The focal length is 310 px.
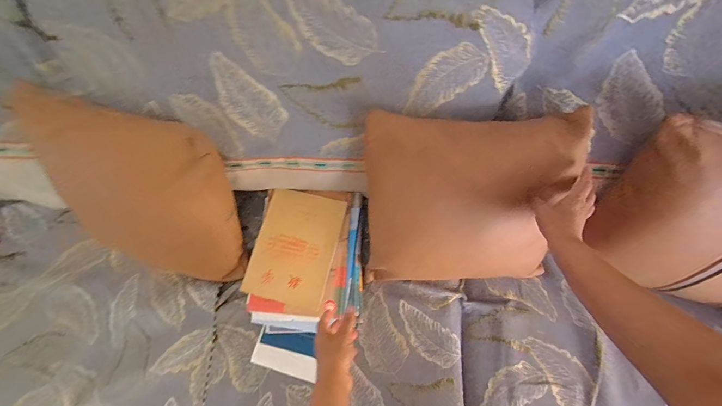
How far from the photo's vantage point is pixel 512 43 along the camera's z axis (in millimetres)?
533

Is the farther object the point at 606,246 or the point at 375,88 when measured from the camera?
the point at 606,246

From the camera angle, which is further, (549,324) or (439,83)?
(549,324)

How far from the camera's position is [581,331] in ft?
2.32

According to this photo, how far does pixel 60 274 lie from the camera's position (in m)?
0.79

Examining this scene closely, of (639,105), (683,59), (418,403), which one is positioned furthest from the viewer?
(418,403)

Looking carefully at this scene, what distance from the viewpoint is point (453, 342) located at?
2.346ft

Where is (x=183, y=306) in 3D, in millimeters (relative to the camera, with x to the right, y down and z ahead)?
(-428, 248, 735)

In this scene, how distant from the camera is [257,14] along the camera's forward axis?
0.49 m

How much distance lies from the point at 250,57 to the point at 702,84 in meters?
0.78

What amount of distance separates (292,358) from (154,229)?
42.8cm

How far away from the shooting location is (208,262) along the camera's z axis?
72.4 cm

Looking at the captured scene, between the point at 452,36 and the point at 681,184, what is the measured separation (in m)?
0.47

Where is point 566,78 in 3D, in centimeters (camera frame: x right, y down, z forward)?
(39.2, -23.8, 58.2)

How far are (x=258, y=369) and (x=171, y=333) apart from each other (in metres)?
0.23

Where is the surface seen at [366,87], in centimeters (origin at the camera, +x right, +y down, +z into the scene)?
(1.0, -21.0, 55.5)

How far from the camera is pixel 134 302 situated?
29.65 inches

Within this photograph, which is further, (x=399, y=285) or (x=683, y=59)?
(x=399, y=285)

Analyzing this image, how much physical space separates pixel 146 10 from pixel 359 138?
1.351 ft

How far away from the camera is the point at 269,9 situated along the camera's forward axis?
0.49 metres

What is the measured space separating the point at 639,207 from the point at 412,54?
1.714ft

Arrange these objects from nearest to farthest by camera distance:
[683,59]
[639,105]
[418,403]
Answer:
[683,59] → [639,105] → [418,403]

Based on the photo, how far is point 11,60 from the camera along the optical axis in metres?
0.57
